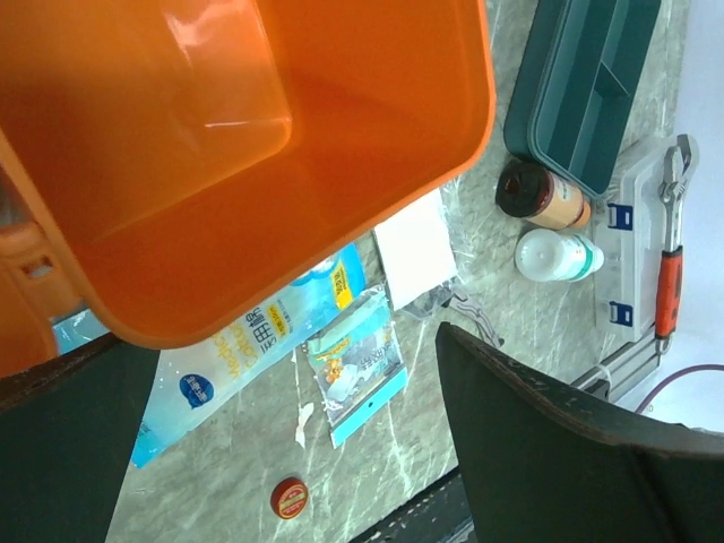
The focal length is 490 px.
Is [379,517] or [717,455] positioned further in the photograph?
[379,517]

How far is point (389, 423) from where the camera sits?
0.383 m

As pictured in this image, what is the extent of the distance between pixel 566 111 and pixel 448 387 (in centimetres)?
39.5

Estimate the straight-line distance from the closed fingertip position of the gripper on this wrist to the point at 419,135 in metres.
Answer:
0.091

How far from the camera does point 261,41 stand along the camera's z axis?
23.1 cm

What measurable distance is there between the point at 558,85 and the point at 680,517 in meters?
0.460

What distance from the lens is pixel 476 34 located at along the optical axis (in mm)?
158

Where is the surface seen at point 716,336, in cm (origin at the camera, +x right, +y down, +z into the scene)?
(48.9, 9.0, 72.1)

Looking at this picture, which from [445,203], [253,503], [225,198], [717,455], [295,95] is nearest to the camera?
[717,455]

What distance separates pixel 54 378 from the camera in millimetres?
89

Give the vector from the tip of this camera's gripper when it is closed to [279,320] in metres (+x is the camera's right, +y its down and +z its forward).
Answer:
(-0.027, 0.010, 0.131)

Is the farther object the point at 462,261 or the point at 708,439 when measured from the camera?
the point at 462,261

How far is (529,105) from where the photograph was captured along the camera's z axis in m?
0.396

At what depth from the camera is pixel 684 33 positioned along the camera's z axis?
0.623 metres

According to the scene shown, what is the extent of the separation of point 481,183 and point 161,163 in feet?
0.877

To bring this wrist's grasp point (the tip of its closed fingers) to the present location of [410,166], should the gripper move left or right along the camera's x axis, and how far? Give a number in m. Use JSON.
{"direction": "right", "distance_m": 0.037}

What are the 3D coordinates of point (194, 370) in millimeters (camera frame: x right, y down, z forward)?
(-89, 52, 250)

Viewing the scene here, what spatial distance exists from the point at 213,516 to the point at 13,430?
249mm

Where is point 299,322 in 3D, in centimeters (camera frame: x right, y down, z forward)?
(-3.8, 3.1, 28.9)

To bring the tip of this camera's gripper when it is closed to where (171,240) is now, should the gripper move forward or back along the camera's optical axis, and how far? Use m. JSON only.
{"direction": "forward", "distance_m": 0.032}

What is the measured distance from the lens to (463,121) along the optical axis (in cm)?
17.3

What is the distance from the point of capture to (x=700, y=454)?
0.168 feet

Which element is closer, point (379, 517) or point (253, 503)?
point (253, 503)

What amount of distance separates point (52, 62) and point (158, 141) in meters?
0.050

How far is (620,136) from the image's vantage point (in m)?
0.495

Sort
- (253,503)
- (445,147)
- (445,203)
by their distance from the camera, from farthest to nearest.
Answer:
(445,203)
(253,503)
(445,147)

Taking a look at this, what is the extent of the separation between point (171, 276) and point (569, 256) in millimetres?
369
